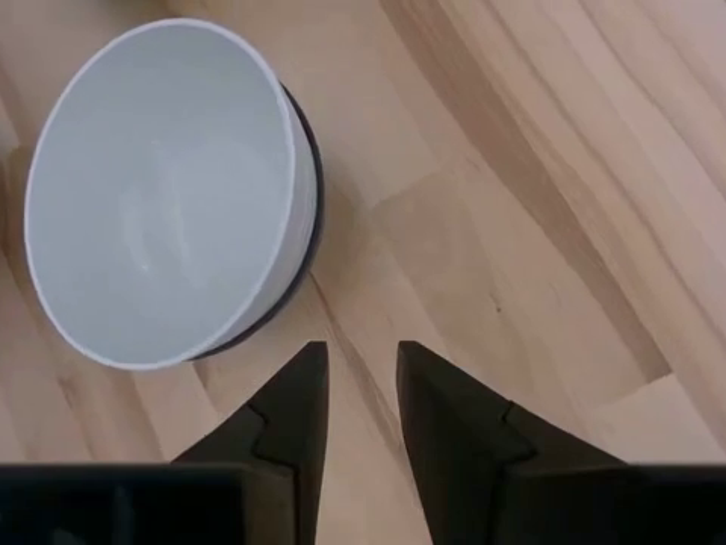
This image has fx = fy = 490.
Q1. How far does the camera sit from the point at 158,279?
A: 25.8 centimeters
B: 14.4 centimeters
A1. A

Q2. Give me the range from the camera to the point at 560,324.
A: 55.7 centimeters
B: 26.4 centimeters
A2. B

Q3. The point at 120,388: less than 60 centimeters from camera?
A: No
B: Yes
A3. B

